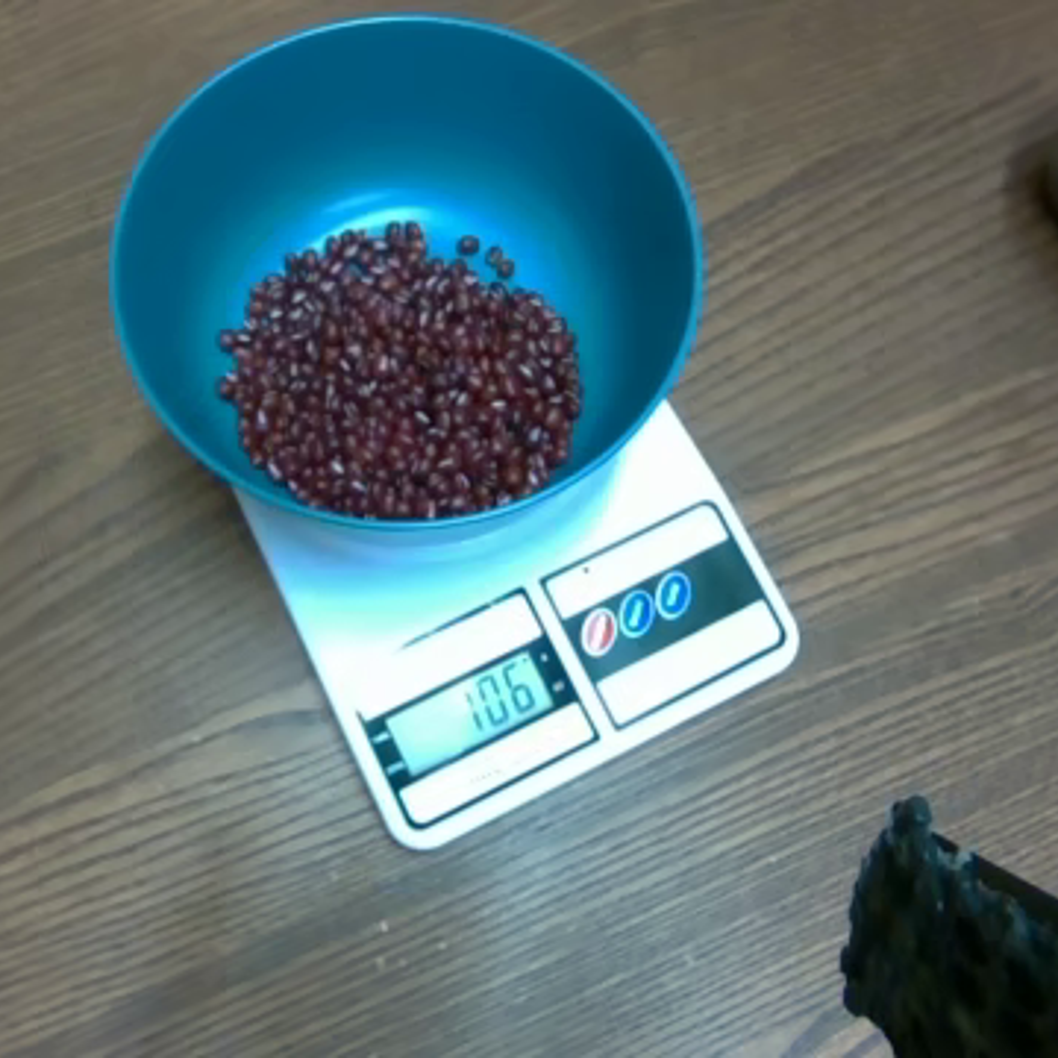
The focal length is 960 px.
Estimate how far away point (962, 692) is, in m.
0.33
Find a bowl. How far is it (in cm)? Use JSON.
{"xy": [636, 239], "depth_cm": 30.2}
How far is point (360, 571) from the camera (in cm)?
32.4
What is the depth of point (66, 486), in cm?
35.9
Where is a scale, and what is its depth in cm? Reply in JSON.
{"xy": [330, 603], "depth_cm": 32.1}
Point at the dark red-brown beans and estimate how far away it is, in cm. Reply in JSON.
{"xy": [404, 371], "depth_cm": 31.3}
